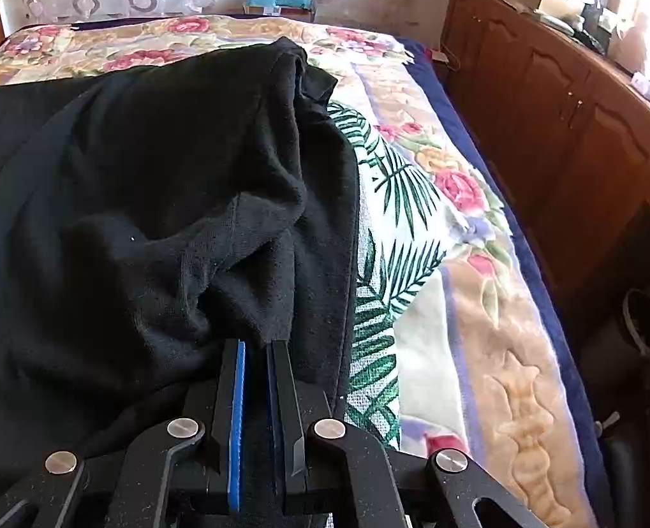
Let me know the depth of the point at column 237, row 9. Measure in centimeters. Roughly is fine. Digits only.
161

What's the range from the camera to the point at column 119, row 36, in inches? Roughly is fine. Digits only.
40

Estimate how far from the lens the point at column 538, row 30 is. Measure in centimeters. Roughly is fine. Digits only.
106

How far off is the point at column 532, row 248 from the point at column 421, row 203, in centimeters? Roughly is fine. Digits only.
110

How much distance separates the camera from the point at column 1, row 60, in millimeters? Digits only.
832

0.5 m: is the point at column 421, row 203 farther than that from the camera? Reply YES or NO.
NO

